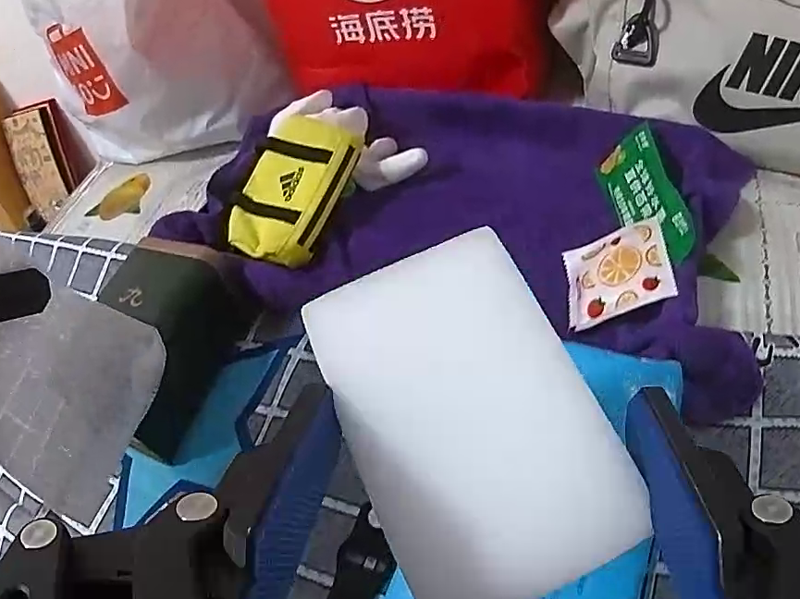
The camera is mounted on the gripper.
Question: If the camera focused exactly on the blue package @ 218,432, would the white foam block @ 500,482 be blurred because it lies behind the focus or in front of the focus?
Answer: In front of the focus

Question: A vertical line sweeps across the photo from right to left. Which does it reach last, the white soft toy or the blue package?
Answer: The blue package

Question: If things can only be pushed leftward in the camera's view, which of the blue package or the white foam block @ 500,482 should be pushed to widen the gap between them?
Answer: The blue package

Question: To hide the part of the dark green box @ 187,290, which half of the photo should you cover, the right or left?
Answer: Left

